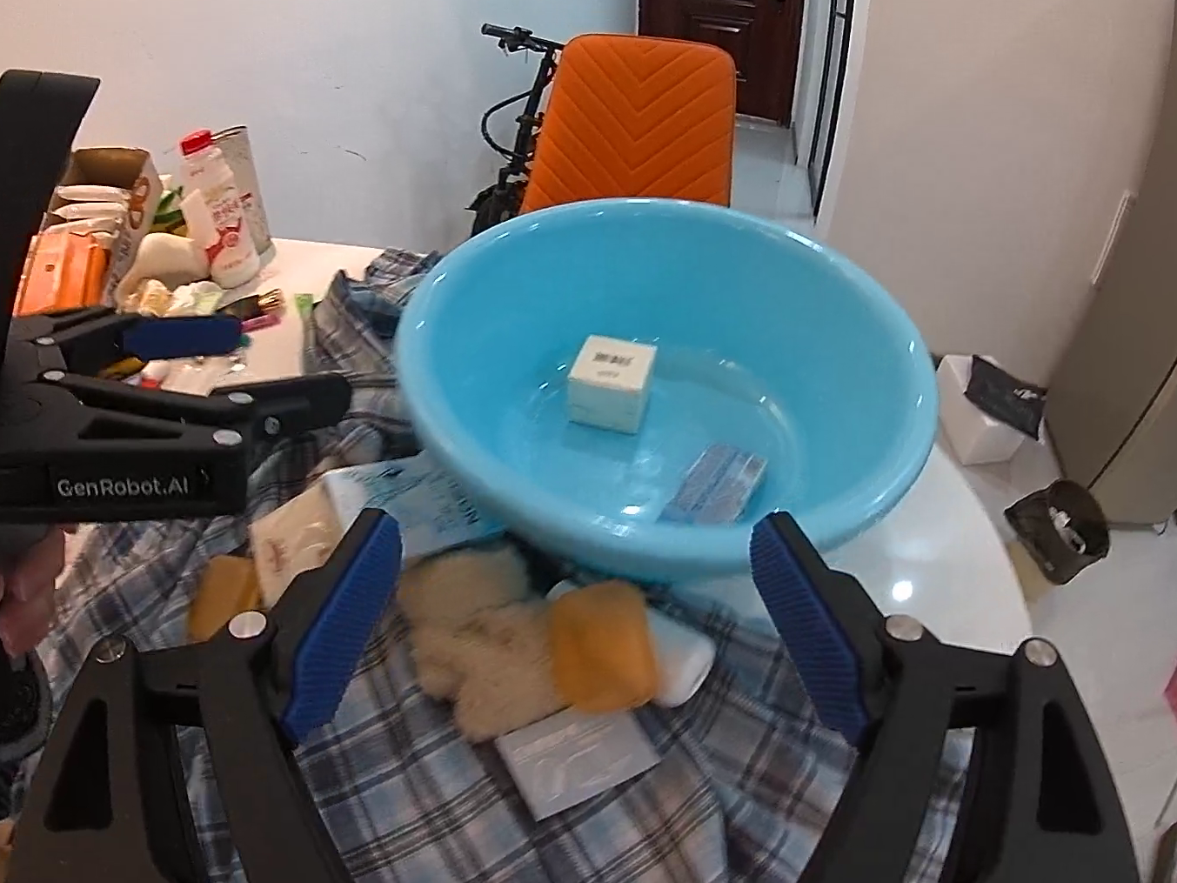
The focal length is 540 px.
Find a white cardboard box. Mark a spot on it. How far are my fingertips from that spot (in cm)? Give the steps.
Where the fingertips would meet: at (575, 521), depth ≈ 12.9 cm
White cardboard box: at (613, 383), depth ≈ 35.4 cm
Ahead = object depth − fingertip depth = 35.4 − 12.9 = 22.5 cm
Right of the fingertips ≈ 2.7 cm
Down from the fingertips ≈ -3.0 cm
Straight-line distance = √(ahead² + right² + down²) = √(22.5² + 2.7² + (-3.0)²) = 22.9 cm
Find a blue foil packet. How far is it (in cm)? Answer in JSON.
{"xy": [714, 482], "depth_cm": 31.9}
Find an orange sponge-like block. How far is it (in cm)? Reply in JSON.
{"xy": [601, 650], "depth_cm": 21.5}
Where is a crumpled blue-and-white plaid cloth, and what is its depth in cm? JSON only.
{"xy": [433, 818], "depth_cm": 18.5}
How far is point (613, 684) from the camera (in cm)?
20.6
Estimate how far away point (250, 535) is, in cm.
27.5
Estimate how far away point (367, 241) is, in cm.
144.8
